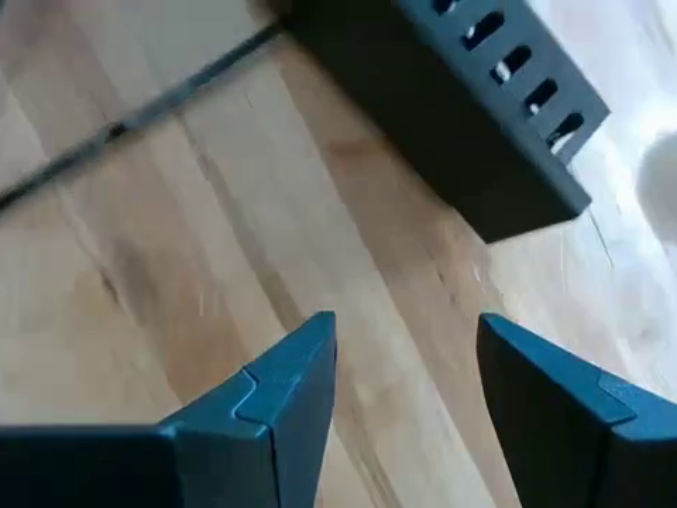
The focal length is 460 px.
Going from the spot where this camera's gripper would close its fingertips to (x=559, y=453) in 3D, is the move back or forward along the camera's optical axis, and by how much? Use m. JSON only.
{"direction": "back", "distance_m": 0.041}

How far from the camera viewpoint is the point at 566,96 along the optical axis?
145 millimetres

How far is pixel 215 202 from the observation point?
16.5 cm

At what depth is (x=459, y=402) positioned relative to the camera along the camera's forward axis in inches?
7.01

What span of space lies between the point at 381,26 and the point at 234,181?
72mm

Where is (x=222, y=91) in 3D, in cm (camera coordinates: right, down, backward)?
(-4.2, -5.9, -17.0)

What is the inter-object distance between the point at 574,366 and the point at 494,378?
0.069ft

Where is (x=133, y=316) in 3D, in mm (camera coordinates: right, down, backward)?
(-68, 21, -156)

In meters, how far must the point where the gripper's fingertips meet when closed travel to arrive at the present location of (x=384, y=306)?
0.07

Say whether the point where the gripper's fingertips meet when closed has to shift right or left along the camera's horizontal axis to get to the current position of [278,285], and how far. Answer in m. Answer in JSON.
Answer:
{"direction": "left", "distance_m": 0.039}

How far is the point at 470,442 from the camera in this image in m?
0.18

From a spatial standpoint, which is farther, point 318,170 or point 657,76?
point 657,76

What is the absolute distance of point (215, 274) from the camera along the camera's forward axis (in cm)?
16.3

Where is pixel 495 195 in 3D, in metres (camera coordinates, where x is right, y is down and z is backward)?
(0.057, -0.021, -0.162)

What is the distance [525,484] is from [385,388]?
9.5 cm

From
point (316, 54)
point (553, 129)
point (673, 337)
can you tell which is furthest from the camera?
point (673, 337)

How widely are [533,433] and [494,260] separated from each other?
0.12 metres

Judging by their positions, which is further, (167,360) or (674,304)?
(674,304)

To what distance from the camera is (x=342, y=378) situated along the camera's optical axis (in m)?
0.17

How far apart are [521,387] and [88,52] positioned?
0.17 meters

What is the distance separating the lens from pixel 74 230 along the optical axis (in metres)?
0.15

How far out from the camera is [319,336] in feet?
0.29

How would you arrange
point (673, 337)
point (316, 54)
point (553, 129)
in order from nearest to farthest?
point (553, 129) < point (316, 54) < point (673, 337)

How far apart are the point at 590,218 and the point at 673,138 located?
0.07 meters

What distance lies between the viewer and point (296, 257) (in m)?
0.17

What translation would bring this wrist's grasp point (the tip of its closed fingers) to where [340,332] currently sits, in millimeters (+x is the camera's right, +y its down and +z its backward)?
(-17, 10, -63)

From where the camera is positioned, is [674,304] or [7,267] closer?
[7,267]
